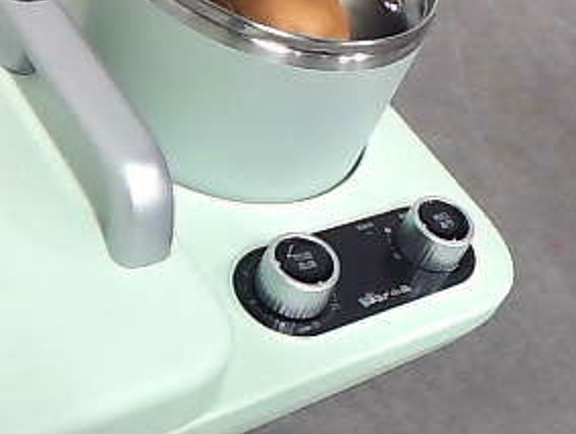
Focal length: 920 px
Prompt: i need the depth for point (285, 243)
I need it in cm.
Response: 39.0 centimetres.

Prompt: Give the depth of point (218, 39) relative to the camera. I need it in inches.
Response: 14.5 inches.

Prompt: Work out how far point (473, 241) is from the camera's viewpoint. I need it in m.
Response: 0.455 metres.

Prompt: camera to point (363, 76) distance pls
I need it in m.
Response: 0.392 metres.

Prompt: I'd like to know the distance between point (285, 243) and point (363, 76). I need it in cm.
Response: 7.7 centimetres.

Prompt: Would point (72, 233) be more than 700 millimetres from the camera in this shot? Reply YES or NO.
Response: NO.

